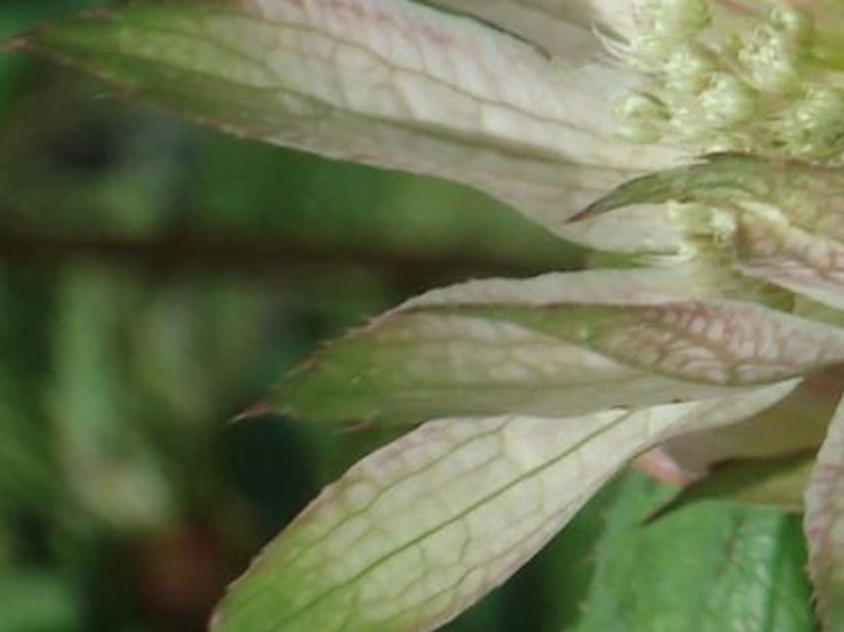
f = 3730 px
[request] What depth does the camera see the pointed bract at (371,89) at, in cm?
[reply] Approx. 7.4 cm
